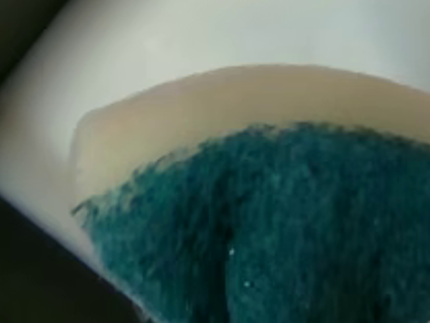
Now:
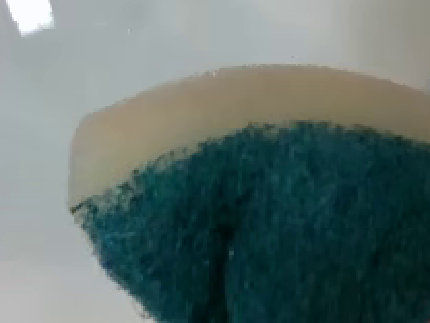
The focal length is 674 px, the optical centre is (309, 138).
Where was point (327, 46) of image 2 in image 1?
out of view
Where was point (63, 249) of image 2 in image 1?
hidden
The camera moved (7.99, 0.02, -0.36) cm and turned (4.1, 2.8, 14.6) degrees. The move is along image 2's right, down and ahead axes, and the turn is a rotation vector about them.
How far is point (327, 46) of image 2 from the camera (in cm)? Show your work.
Same point in image 1: out of view, so can't triangulate
Depth ≈ 19.2 cm
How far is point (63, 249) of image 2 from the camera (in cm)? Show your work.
Same point in image 1: hidden, so can't triangulate
Depth ≈ 18.9 cm
